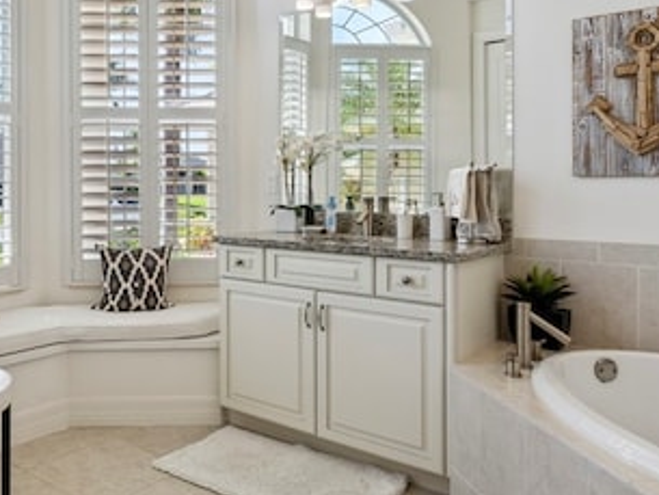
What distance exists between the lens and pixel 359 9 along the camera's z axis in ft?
10.4

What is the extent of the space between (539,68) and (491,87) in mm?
204

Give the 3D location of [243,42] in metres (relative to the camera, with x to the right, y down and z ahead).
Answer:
(-0.50, -1.19, 3.50)

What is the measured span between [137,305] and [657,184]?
7.91 ft

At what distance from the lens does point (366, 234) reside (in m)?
3.19

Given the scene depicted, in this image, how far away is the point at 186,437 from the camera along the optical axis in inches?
118

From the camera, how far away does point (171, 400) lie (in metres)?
3.14

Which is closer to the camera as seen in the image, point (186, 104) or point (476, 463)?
point (476, 463)

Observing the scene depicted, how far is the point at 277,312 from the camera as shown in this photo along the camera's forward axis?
9.47 ft

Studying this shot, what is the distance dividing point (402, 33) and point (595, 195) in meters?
1.13

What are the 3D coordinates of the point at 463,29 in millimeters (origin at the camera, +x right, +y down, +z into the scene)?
(596, -1015, 2976)

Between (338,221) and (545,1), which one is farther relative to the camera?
(338,221)

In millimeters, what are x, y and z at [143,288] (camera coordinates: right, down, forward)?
(-1011, 222, 3293)

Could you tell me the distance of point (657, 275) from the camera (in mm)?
2717

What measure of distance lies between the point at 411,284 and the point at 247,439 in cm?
110

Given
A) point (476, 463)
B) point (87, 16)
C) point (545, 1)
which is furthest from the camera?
point (87, 16)

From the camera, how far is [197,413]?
3174mm

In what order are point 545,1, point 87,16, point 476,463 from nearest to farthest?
1. point 476,463
2. point 545,1
3. point 87,16

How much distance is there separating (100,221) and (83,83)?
0.80 m

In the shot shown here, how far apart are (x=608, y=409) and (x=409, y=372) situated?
0.66 m

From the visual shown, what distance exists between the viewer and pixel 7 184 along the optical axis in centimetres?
311

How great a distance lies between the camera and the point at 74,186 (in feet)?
10.9

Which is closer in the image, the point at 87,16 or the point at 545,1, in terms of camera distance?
the point at 545,1
